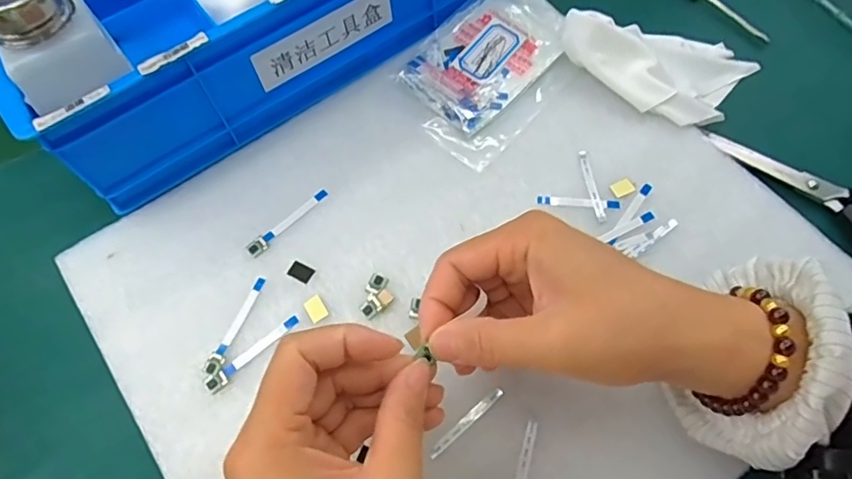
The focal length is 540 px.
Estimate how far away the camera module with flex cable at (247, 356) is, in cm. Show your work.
Opposite edges: (207, 388), (298, 316)
Actual span ≈ 6.6 cm
Span in pixels = √((298 - 207)² + (388 - 316)²) = 116 px
Depth = focal length · actual span / span in pixels = 540 · 6.6 / 116 = 30.7 cm
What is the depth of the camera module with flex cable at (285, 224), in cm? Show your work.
Opposite edges: (249, 253), (328, 193)
Actual span ≈ 6.2 cm
Span in pixels = √((328 - 249)² + (253 - 193)²) = 99 px
Depth = focal length · actual span / span in pixels = 540 · 6.2 / 99 = 33.8 cm
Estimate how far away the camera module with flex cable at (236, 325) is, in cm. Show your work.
Opposite edges: (264, 277), (207, 376)
Actual span ≈ 6.5 cm
Span in pixels = √((264 - 207)² + (376 - 277)²) = 114 px
Depth = focal length · actual span / span in pixels = 540 · 6.5 / 114 = 30.8 cm
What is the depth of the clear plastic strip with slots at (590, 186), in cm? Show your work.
Opposite edges: (581, 150), (604, 221)
Actual span ≈ 4.7 cm
Span in pixels = √((604 - 581)² + (221 - 150)²) = 75 px
Depth = focal length · actual span / span in pixels = 540 · 4.7 / 75 = 33.8 cm
